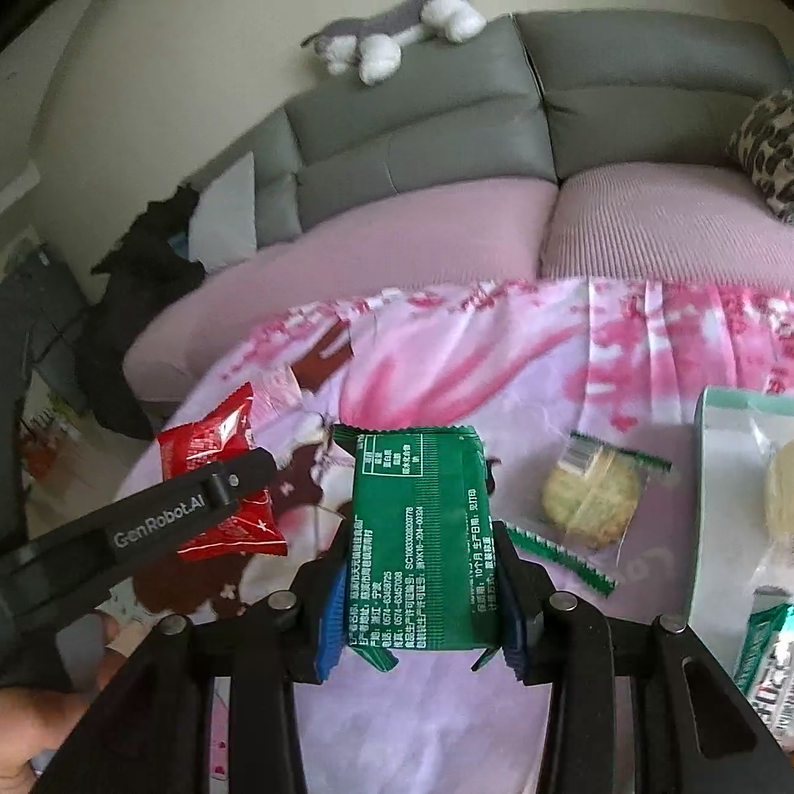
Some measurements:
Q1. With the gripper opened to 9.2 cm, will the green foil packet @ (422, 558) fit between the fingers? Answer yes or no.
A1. Yes.

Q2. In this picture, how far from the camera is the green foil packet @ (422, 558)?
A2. Looking through the camera, the green foil packet @ (422, 558) is about 0.095 m away.

